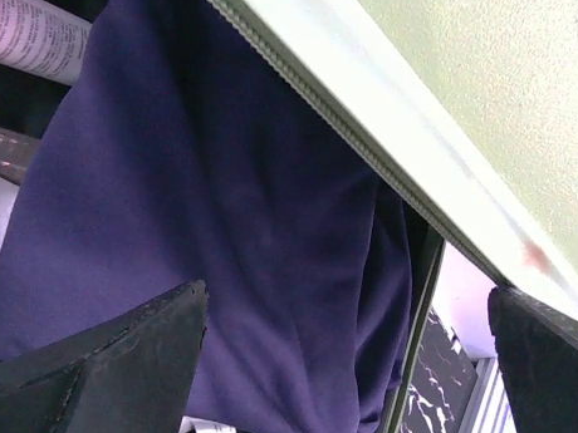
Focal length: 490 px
[request] If you had to point to where the white bottle at (3,24) isn't, would you point right or left of centre?
[reply] right
[request] Suppose two grippers wait at opposite side edges of the image. Which one, left or right, has the shorter reach to the white bottle at (3,24)?
[reply] left
